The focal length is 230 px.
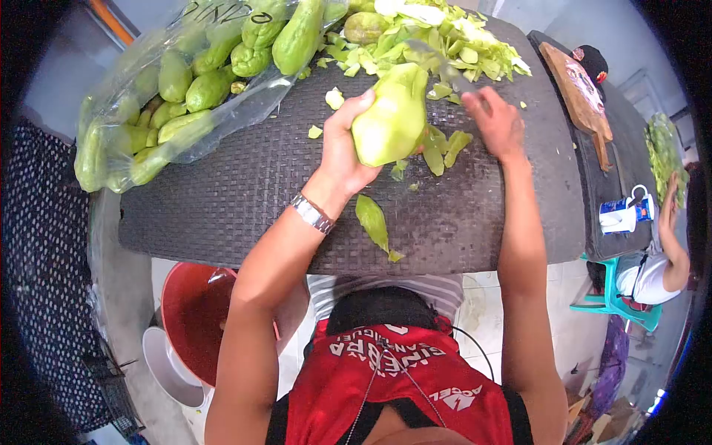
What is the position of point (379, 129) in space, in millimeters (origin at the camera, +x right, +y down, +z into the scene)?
(26, -95, 225)

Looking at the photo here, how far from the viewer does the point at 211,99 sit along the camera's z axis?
333 millimetres

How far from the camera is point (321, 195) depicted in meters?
0.283

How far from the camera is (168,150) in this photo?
312 millimetres

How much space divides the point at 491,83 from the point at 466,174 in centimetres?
24.2

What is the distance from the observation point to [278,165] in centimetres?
37.4

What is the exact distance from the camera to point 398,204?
0.355 meters

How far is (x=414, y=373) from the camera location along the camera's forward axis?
22.6cm

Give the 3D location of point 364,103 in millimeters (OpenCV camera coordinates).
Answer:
(11, -124, 221)

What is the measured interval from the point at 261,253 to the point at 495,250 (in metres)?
0.370

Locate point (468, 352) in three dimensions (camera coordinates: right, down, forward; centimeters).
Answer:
(58.4, 67.5, 92.7)

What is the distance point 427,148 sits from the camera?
1.175 feet

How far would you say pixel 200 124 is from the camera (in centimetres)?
33.2

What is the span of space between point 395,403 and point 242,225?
1.130 feet

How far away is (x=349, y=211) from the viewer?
0.356 metres
